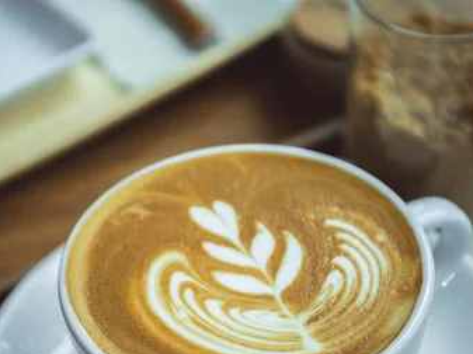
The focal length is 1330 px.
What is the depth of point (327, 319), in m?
0.363
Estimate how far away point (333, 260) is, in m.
0.378
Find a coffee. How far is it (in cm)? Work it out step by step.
Position in the image: (243, 276)
Edge pixels: (66, 278), (420, 270)
Apparent span = sqrt((420 - 66)^2 + (278 - 270)^2) = 354 px
Real span ≈ 10.0 cm
Distance from the camera = focal length * real span / apparent span = 1330 * 10.0 / 354 = 37.6 cm
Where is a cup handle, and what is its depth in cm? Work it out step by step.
Position in the image: (444, 233)
Edge pixels: (432, 197), (454, 276)
Apparent span = sqrt((454 - 432)^2 + (276 - 197)^2) = 82 px
Real span ≈ 2.4 cm
Distance from the camera = focal length * real span / apparent span = 1330 * 2.4 / 82 = 38.9 cm
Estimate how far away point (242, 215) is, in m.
0.394
